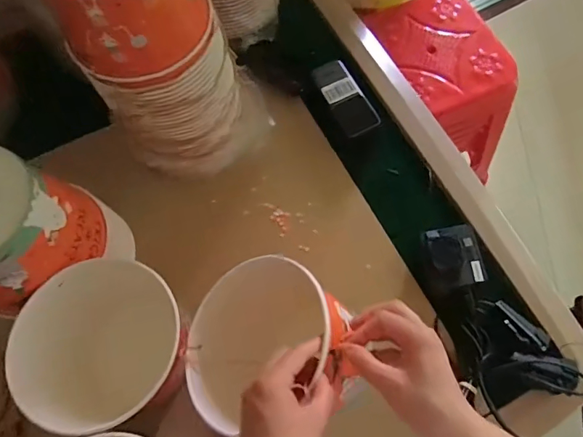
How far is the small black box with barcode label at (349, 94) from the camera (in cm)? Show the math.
Opposite edges: (320, 65), (366, 132)
Actual span ≈ 11.9 cm
Span in pixels = √((366 − 320)² + (132 − 65)²) = 81 px
Focal length ≈ 470 px
Distance = focal length × actual span / span in pixels = 470 × 11.9 / 81 = 69.0 cm
